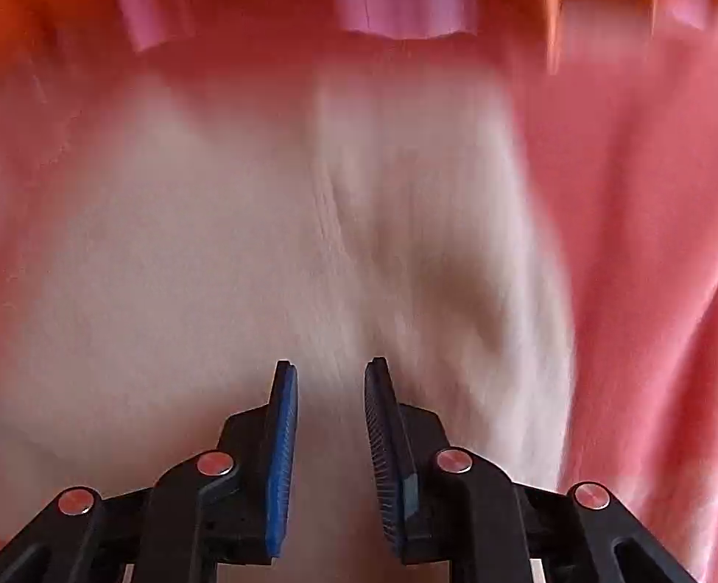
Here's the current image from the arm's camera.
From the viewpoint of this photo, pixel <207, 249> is 8.4 inches away.
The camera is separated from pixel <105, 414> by 7.0 inches.
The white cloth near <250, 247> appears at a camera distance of 8.2 inches.
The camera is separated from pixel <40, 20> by 14.5 inches.
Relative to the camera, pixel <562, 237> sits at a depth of 9.2 inches.
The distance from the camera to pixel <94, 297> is 8.4 inches.
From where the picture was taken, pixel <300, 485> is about 6.1 inches away.
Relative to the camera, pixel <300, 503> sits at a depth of 6.0 inches.
